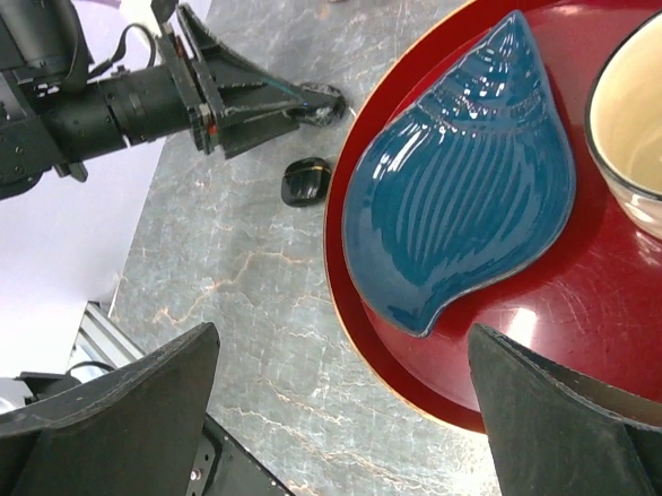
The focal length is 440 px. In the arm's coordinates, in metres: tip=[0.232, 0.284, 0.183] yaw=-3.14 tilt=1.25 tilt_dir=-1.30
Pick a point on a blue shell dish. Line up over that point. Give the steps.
Blue shell dish: at (463, 170)
Spot straight below the gripper: (511, 364)
Gap right in the picture ~ -0.007 m
Gap up in the picture ~ 0.125 m
Picture right, in the arm's axes = (cos(yaw), sin(yaw)) = (cos(-3.14), sin(-3.14)) = (-1.000, -0.002)
Picture up, in the arm's axes = (-sin(yaw), cos(yaw)) = (0.002, -1.000)
Move = gap right * picture right + gap up * picture up = -0.007 * (-1.000, -0.002) + 0.125 * (0.002, -1.000) = (0.007, -0.125) m
Goal = tip + move = (0.232, 0.284) + (0.007, -0.125) = (0.239, 0.159) m
Distance to move = sqrt(0.007**2 + (-0.125)**2) = 0.125 m
Lined up before the move (within 0.02 m)? 0.125 >= 0.02, so no
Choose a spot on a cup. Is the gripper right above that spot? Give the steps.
Cup: at (655, 136)
Spot straight below the gripper: (511, 364)
Gap right in the picture ~ 0.097 m
Gap up in the picture ~ 0.113 m
Picture right, in the arm's axes = (cos(yaw), sin(yaw)) = (cos(-3.14), sin(-3.14)) = (-1.000, -0.002)
Picture up, in the arm's axes = (-sin(yaw), cos(yaw)) = (0.002, -1.000)
Move = gap right * picture right + gap up * picture up = 0.097 * (-1.000, -0.002) + 0.113 * (0.002, -1.000) = (-0.097, -0.113) m
Goal = tip + move = (0.232, 0.284) + (-0.097, -0.113) = (0.135, 0.171) m
Distance to move = sqrt((-0.097)**2 + (-0.113)**2) = 0.149 m
Lined up (within 0.02 m)? 0.149 >= 0.02, so no
